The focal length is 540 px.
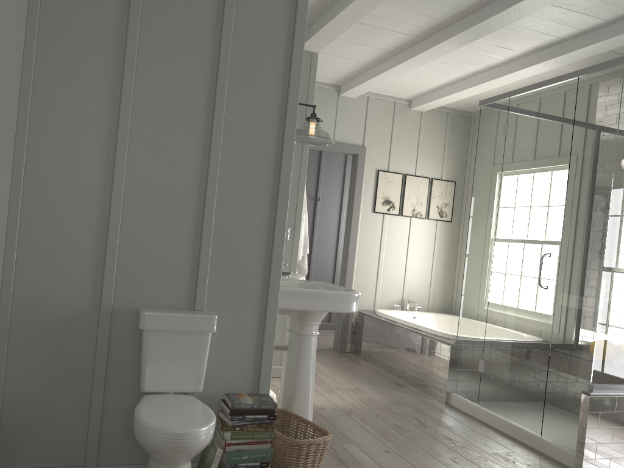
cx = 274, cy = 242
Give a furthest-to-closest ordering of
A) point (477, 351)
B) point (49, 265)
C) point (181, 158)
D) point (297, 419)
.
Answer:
point (477, 351) → point (297, 419) → point (181, 158) → point (49, 265)

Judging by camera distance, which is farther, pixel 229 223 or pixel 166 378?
pixel 229 223

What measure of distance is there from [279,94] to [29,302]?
142 cm

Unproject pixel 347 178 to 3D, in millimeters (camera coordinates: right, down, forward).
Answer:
(959, -838, 7094)

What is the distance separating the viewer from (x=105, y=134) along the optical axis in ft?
7.44

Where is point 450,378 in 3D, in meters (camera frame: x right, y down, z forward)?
(1.36, 1.05, 4.17)

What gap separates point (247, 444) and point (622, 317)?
229 centimetres

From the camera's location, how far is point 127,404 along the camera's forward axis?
2.34 metres

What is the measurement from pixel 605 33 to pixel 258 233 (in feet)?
9.53

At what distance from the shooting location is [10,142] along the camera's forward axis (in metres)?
2.06

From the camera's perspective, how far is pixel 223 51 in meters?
2.40

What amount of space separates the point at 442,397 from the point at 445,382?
0.12 m

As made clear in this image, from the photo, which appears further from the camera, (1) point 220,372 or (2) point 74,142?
(1) point 220,372

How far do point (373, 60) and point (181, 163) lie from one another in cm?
298

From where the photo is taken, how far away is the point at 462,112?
6.07m

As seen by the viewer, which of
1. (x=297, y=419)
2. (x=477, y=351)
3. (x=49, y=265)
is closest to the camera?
(x=49, y=265)

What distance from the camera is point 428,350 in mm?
4434

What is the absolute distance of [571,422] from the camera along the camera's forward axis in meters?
3.14

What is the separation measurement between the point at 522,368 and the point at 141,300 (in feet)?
8.43

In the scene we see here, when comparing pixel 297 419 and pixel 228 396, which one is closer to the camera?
pixel 228 396

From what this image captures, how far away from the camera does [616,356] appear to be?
10.1ft

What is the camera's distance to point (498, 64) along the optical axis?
14.8 ft

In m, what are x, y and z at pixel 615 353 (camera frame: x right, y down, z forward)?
(1.95, 0.63, 3.09)
